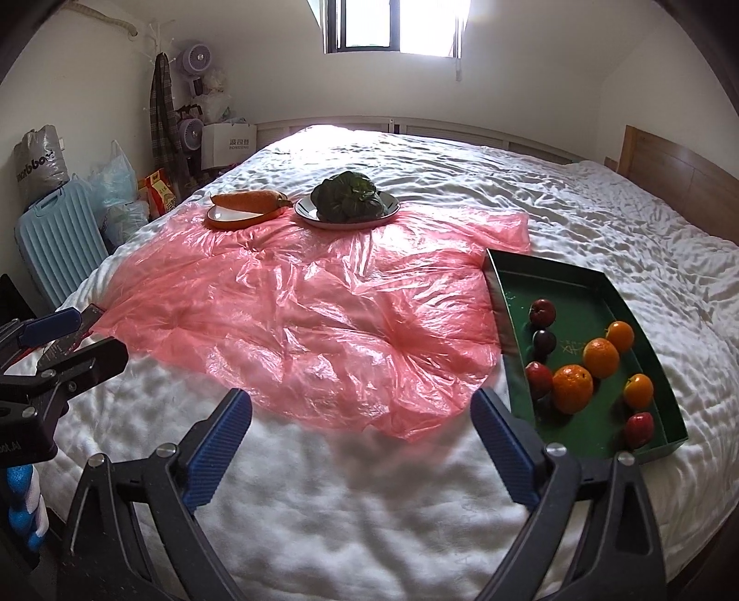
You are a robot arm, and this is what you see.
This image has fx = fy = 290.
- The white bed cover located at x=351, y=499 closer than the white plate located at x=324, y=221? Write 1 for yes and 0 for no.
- 1
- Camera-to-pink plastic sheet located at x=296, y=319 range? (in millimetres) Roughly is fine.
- 276mm.
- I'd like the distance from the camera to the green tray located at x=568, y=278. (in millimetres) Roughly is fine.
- 351mm.
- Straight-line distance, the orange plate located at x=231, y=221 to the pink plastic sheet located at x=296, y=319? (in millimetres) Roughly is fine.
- 353mm.
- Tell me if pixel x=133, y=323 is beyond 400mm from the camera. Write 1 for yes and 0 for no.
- 0
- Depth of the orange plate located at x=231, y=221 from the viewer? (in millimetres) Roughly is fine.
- 505mm.
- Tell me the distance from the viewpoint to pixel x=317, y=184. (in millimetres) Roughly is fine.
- 628mm.
